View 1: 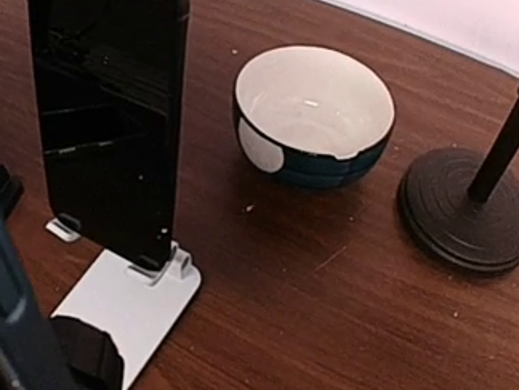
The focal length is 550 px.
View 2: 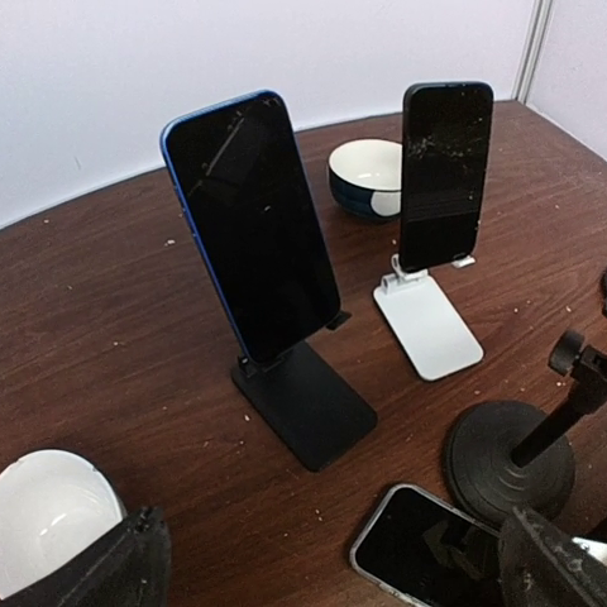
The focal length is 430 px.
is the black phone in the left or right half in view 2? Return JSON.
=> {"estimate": "right"}
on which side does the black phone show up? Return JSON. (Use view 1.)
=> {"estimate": "left"}
